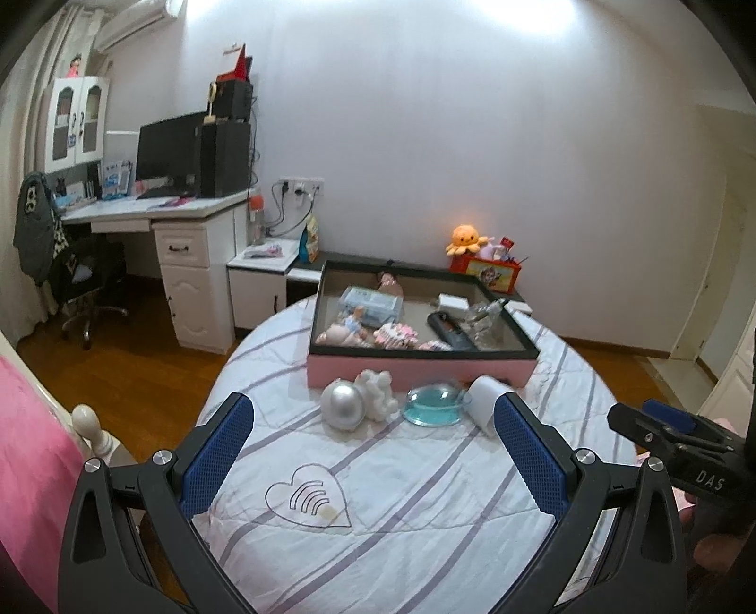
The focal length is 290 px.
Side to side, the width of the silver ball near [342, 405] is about 40mm.
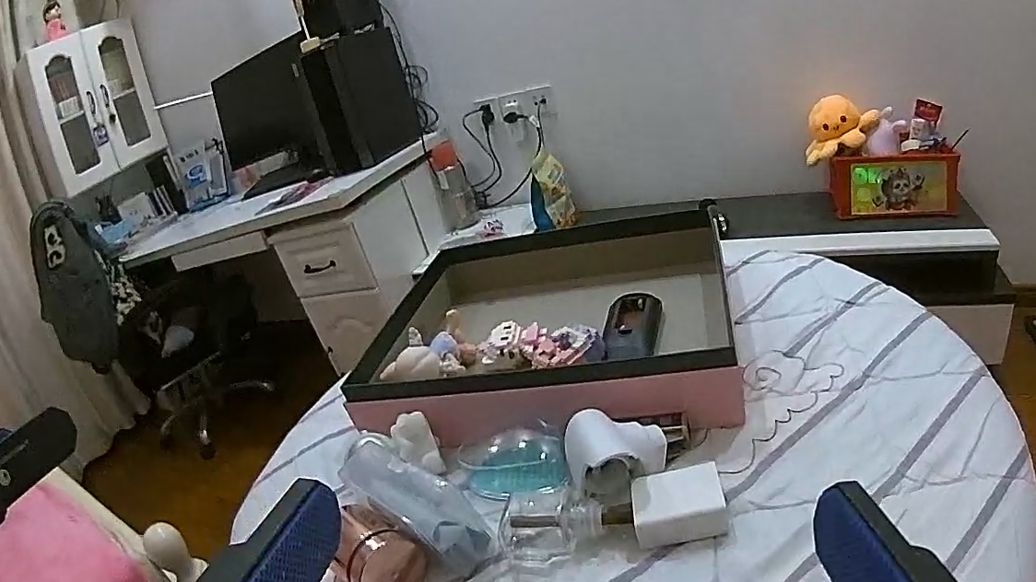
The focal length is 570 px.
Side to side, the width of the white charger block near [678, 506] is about 48mm.
